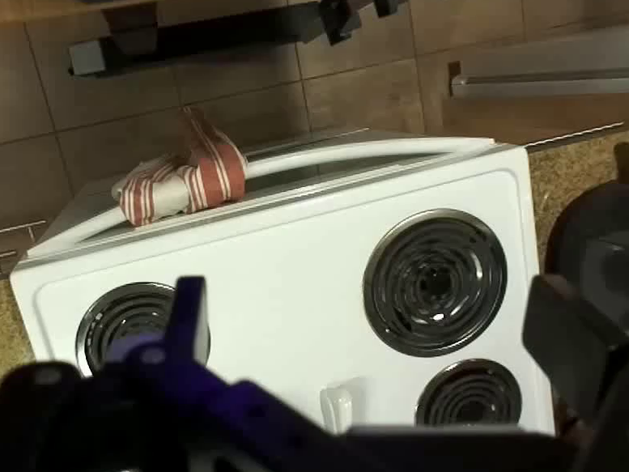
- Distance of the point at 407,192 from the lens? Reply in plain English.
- It's roughly 94.9 centimetres from the lens.
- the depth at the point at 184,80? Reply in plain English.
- Close to 182.4 centimetres.
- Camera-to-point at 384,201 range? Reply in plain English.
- It's about 94.3 centimetres away.
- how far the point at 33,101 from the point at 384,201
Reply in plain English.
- It comes to 127.2 centimetres.
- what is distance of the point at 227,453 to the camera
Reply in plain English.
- About 8.7 centimetres.
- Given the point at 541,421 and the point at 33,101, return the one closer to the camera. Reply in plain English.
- The point at 541,421 sits closer.
